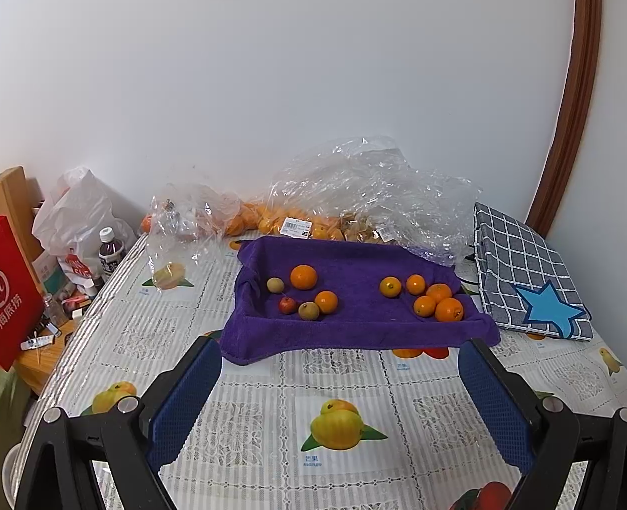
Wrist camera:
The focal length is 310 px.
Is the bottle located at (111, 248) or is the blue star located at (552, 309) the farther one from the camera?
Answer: It would be the bottle.
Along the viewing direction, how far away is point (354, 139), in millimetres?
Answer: It's roughly 608 mm from the lens.
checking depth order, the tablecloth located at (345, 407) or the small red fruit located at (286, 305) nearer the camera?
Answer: It's the tablecloth.
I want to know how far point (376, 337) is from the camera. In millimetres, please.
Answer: I'd estimate 372 mm.
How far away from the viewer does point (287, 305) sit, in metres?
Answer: Somewhere near 0.411 m.
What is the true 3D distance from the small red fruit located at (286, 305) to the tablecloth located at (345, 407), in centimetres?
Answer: approx 16.2 cm
